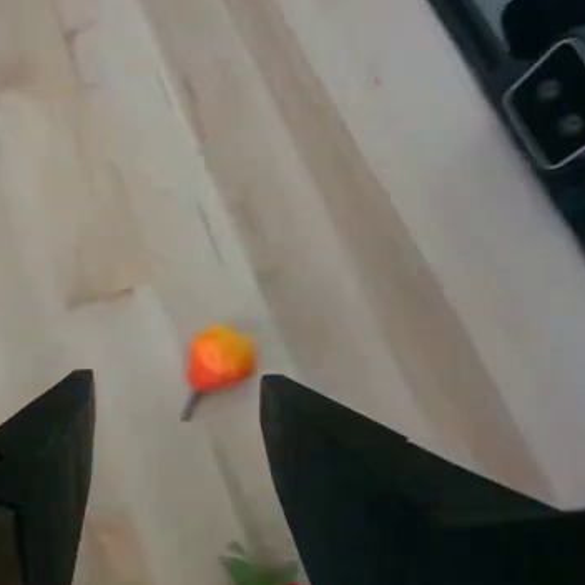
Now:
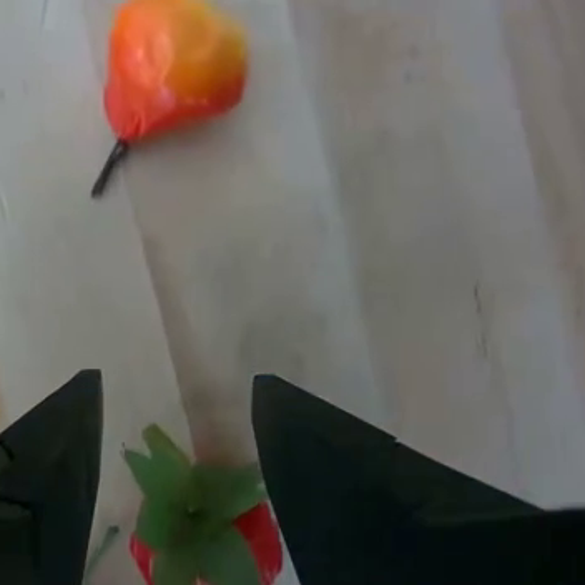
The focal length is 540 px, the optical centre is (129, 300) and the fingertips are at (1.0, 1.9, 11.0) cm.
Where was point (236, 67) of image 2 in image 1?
[250, 358]
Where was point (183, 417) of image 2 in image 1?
[246, 542]
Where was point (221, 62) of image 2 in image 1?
[243, 357]
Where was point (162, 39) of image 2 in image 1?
[215, 348]
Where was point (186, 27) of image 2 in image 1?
[225, 343]
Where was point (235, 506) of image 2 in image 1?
[282, 583]
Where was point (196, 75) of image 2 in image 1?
[232, 364]
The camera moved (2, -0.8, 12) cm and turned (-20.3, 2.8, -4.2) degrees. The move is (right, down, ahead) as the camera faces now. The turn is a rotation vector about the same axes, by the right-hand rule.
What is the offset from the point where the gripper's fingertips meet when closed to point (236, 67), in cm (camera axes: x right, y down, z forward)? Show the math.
Match in image 1: (250, 358)
Lens distortion: small
Corrected for the turn = (250, 358) rotated by (20.3, -2.8, 4.2) degrees = (227, 172)
Parallax in y = 172 - 67 = 105 px
Pixels from centre = 172 - 300 = -128 px
Depth = (focal length * move down - pixels from centre * move ahead) / parallax = (540 * (-0.8) - (-128) * 12) / 105 = (-432 - (-1536)) / 105 = 1104 / 105 = 10.5 cm
Right of the camera = (x - centre x) * depth / focal length = (236 - 129) * 10.5 / 540 = 2.1 cm
Down from the camera = (y - centre y) * depth / focal length = (67 - 300) * 10.5 / 540 = -4.5 cm
From the fingertips = (right, down, depth) - fingertips = (2.1, -4.5, 10.5) - (1.0, 1.9, 11.0) = (1.1, -6.4, -0.5) cm
Would closing now pinch that exact spot? no
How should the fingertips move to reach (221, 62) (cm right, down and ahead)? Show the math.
Match in image 1: (243, 357)
Lens distortion: small
Corrected for the turn = (243, 357) rotated by (20.3, -2.8, 4.2) degrees = (220, 171)
Parallax in y = 171 - 62 = 109 px
Pixels from centre = 171 - 300 = -129 px
Depth = (focal length * move down - pixels from centre * move ahead) / parallax = (540 * (-0.8) - (-129) * 12) / 109 = (-432 - (-1548)) / 109 = 1116 / 109 = 10.2 cm
Right of the camera = (x - centre x) * depth / focal length = (221 - 129) * 10.2 / 540 = 1.7 cm
Down from the camera = (y - centre y) * depth / focal length = (62 - 300) * 10.2 / 540 = -4.5 cm
From the fingertips = (right, down, depth) - fingertips = (1.7, -4.5, 10.2) - (1.0, 1.9, 11.0) = (0.7, -6.4, -0.8) cm
Would closing now pinch that exact spot? no
